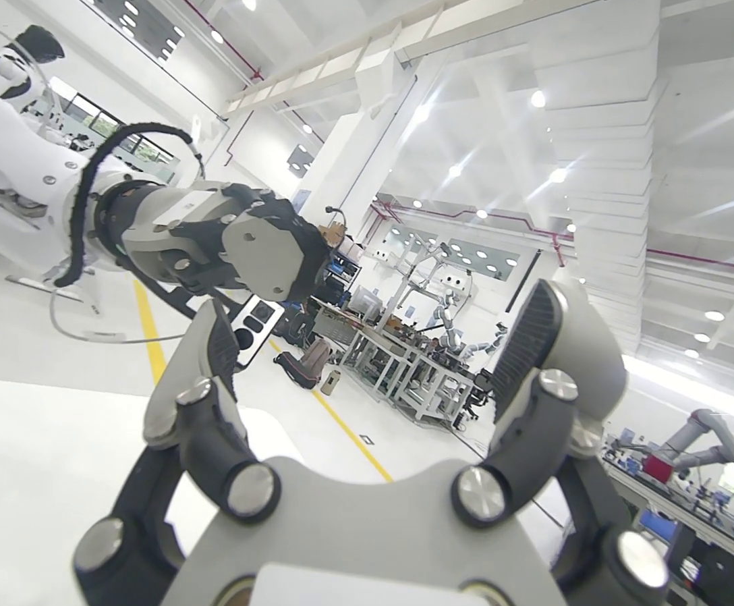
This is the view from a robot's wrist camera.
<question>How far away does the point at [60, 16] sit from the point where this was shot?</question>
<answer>About 465.7 cm from the camera.</answer>
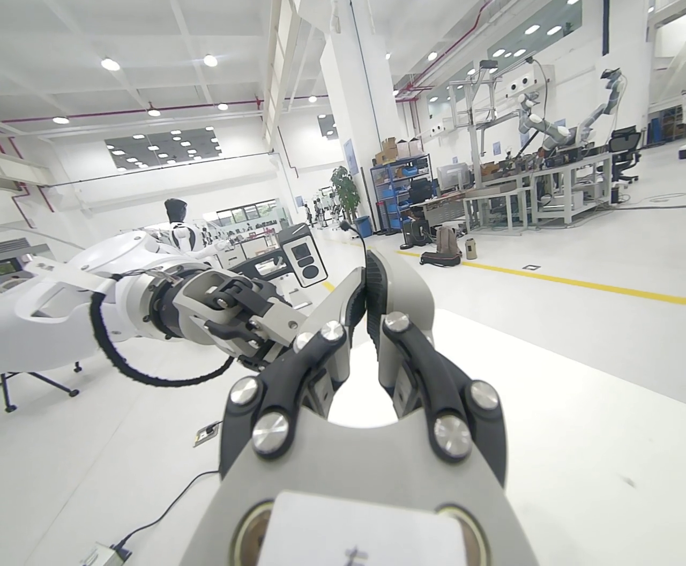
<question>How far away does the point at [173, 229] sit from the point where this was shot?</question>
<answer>About 246.2 cm from the camera.</answer>
